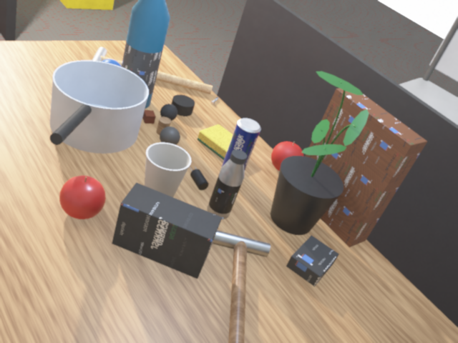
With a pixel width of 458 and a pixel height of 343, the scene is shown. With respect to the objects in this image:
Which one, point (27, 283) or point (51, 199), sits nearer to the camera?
point (27, 283)

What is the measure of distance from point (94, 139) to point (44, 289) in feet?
1.217

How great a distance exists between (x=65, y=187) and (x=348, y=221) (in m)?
0.568

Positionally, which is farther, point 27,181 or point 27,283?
point 27,181

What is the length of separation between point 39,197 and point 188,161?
285 millimetres

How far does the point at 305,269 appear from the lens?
946 mm

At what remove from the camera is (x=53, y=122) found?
42.43 inches

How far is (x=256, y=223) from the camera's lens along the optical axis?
3.440 ft

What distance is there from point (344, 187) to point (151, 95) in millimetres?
533

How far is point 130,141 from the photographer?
44.07 inches

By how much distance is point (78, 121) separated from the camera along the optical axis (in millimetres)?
935

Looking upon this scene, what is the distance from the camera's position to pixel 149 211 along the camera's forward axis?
83.9 centimetres

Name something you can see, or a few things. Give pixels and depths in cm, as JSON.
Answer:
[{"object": "block", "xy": [149, 116], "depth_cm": 121.6}, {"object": "hammer", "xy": [239, 278], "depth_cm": 87.8}]

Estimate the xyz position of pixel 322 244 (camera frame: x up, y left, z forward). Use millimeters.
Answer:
(-144, -185, 1009)

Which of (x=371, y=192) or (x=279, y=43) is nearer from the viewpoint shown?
(x=371, y=192)

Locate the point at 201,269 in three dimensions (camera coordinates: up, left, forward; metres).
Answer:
(-0.172, 0.048, 0.889)

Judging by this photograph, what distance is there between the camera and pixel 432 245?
4.415 ft

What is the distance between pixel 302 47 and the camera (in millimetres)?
1589
